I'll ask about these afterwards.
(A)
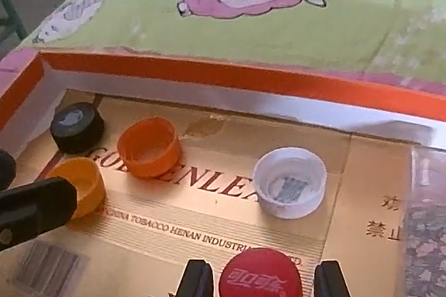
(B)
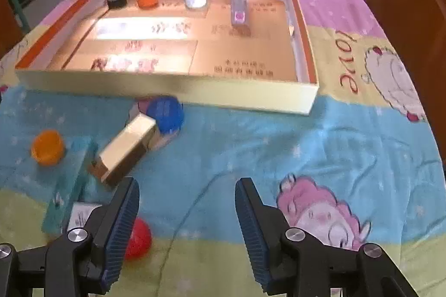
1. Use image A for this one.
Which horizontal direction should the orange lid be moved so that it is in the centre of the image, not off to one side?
Right
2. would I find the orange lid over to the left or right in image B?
Left
